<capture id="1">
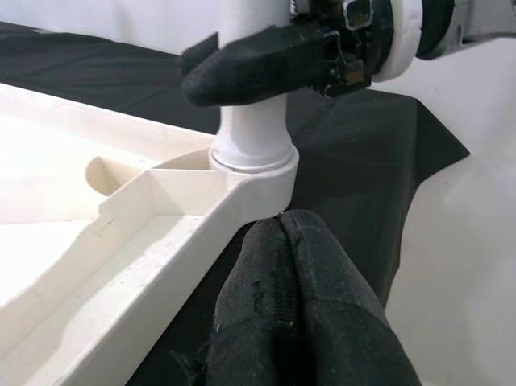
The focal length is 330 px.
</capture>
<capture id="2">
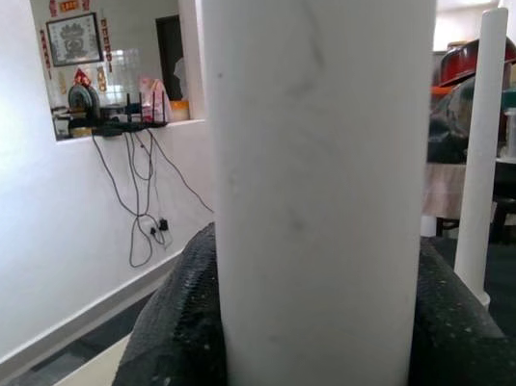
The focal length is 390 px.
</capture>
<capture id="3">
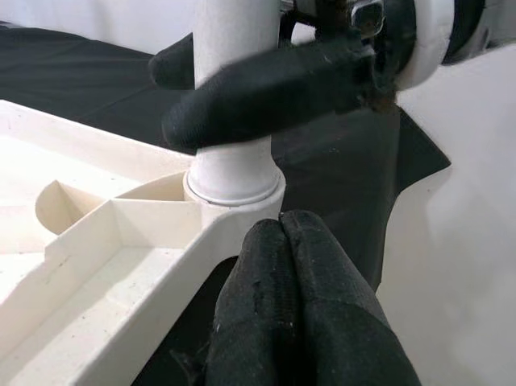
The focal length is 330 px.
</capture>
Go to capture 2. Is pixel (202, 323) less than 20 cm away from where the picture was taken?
yes

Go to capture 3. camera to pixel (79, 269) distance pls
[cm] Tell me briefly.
The range from the camera to pixel (79, 269) is 18.6 cm.

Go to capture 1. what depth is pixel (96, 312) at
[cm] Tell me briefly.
The camera is separated from pixel (96, 312) by 16.8 cm.

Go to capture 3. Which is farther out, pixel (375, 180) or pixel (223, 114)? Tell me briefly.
Given pixel (375, 180) and pixel (223, 114), the farther one from the lens is pixel (375, 180).

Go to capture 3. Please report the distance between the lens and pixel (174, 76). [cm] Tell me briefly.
Looking through the camera, pixel (174, 76) is about 18.6 cm away.

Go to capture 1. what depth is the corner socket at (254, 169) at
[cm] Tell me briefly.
The camera sees the corner socket at (254, 169) at a depth of 21.9 cm.

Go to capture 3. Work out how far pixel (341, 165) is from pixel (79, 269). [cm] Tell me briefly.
Measured point to point, pixel (341, 165) and pixel (79, 269) are 24.2 cm apart.

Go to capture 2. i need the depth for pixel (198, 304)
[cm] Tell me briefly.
Pixel (198, 304) has a depth from the camera of 6.4 cm.

